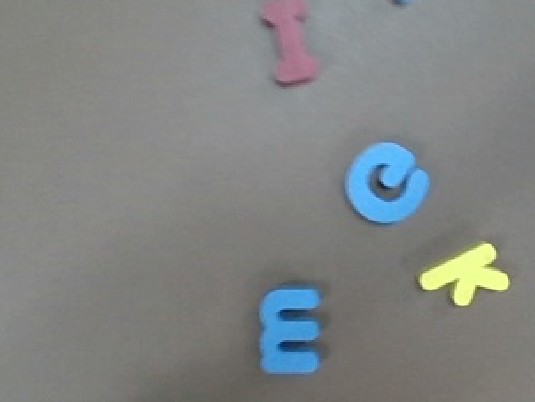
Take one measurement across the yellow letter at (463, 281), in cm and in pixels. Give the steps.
Actual size ≈ 2.0 cm
Edge pixels: (452, 257), (472, 299)
Size in pixels = sqrt((472 - 452)^2 + (299 - 257)^2) = 47 px
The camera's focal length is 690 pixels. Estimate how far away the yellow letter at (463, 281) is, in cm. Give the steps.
Depth = focal length * actual size / size in pixels = 690 * 2.0 / 47 = 29.4 cm
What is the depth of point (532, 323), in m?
0.296
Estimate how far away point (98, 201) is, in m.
0.283
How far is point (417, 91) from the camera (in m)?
0.277
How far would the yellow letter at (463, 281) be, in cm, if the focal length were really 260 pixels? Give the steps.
Depth = focal length * actual size / size in pixels = 260 * 2.0 / 47 = 11.1 cm
